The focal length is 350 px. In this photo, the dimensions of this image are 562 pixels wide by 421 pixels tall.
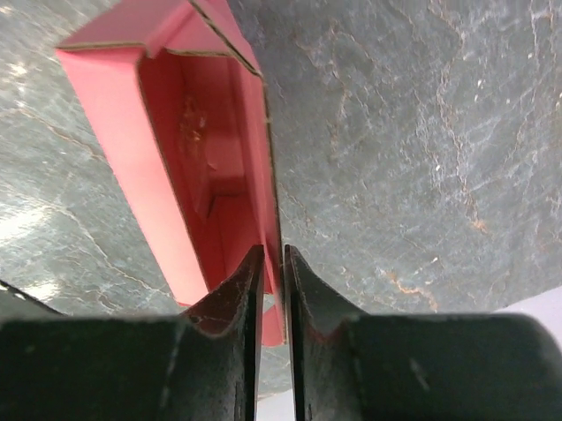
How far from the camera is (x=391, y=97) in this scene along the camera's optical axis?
0.210 meters

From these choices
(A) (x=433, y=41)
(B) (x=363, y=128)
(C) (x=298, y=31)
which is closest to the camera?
(C) (x=298, y=31)

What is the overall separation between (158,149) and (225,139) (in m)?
0.089

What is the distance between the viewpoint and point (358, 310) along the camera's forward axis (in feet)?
0.264

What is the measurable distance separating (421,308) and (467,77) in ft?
1.064

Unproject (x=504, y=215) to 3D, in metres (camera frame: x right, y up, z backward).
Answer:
(0.221, -0.005, -0.341)

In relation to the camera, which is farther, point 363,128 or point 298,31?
point 363,128

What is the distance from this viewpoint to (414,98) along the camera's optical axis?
21.5 cm

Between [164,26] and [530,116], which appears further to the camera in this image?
[530,116]

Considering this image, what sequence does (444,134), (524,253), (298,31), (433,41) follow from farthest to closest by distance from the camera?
(524,253)
(444,134)
(433,41)
(298,31)

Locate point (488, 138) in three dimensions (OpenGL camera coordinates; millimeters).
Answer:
(154, 54, -256)

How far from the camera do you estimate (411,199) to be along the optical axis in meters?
0.283

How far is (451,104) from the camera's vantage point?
22.5cm

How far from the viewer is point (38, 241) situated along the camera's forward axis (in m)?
0.216

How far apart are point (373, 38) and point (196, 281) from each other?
0.152m

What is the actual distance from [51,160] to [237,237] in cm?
10.7

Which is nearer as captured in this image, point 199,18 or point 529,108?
point 199,18

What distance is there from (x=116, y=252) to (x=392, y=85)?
0.698 ft

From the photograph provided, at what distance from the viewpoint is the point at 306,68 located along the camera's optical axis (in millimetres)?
183

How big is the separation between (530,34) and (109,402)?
26.7cm

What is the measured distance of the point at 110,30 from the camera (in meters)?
0.090

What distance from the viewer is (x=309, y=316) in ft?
0.249

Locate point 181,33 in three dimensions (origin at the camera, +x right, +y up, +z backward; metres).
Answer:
(-0.028, 0.049, -0.095)
